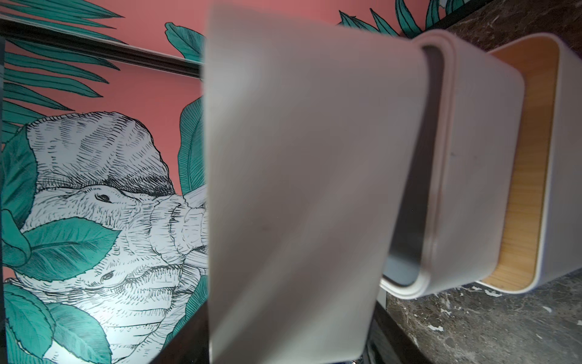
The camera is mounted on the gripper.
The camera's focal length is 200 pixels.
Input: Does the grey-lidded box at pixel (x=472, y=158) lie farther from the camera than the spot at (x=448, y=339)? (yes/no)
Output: no
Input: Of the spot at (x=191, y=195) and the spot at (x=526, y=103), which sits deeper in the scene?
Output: the spot at (x=191, y=195)
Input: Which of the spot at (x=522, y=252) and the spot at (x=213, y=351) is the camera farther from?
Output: the spot at (x=522, y=252)
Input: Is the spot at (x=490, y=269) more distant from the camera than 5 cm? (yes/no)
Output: yes
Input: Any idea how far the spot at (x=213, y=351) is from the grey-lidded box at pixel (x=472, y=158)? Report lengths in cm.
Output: 13.1 cm
